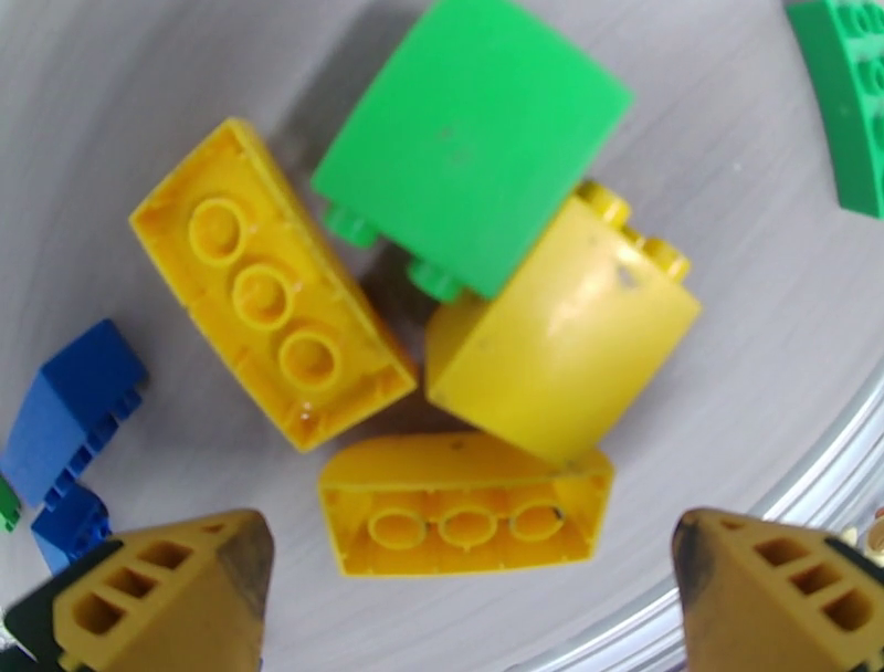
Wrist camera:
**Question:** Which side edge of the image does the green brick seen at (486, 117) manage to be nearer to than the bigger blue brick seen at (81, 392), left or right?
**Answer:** right

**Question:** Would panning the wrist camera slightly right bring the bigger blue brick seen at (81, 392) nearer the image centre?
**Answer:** no

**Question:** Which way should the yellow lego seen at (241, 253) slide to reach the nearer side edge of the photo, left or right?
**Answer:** left

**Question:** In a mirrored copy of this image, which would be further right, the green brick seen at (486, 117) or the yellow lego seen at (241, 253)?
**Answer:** the yellow lego

